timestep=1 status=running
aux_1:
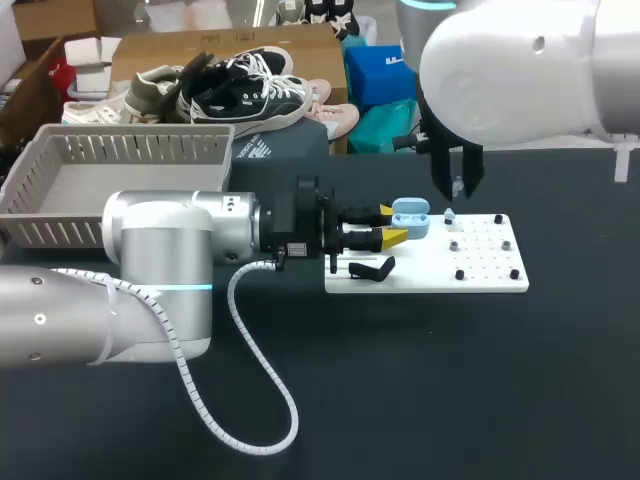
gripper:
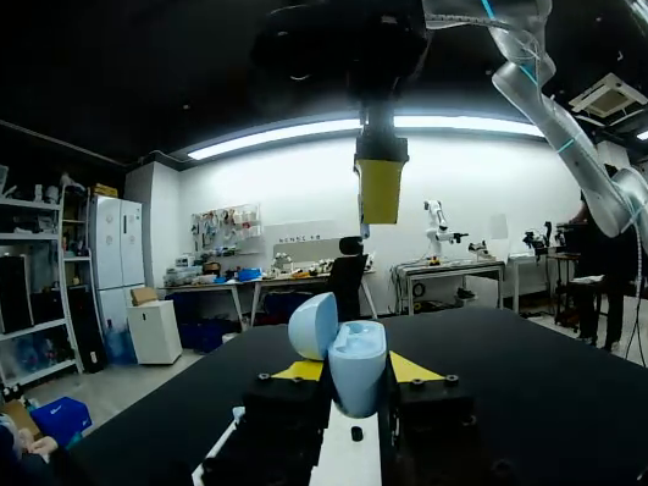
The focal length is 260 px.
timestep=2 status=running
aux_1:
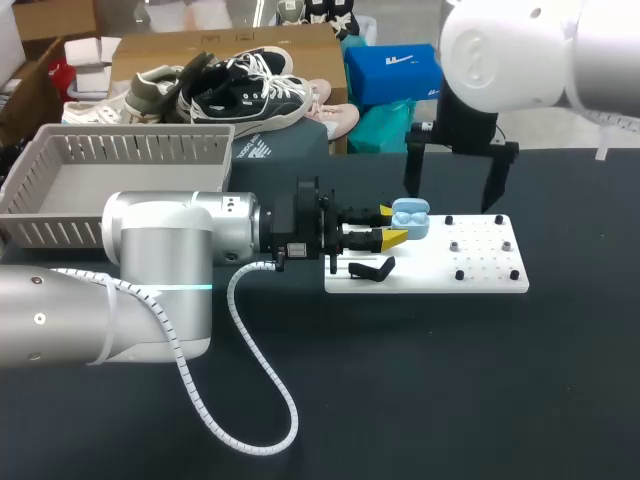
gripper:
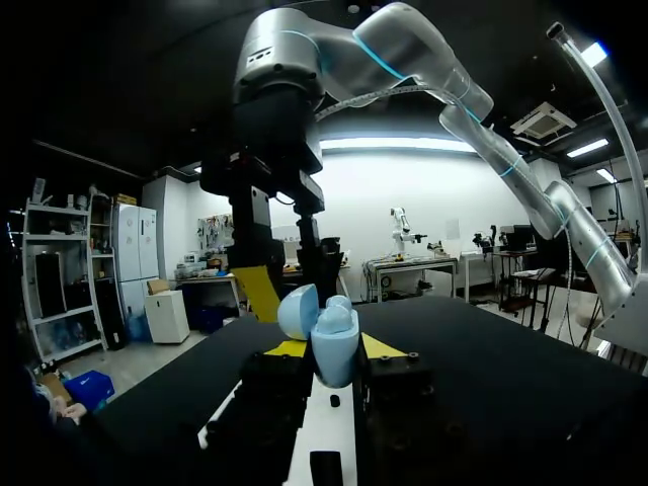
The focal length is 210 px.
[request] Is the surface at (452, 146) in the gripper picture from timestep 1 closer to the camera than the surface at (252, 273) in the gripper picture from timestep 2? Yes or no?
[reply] no
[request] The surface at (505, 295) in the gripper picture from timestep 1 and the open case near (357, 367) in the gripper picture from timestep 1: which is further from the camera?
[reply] surface at (505, 295) in the gripper picture from timestep 1
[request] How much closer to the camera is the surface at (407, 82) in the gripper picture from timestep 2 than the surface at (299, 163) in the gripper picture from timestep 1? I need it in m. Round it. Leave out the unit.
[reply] 1.1
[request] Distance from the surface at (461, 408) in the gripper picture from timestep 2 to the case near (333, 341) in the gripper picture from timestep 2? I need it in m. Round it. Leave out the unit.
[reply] 0.2
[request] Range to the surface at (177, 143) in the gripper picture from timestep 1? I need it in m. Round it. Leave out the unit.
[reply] 3.1
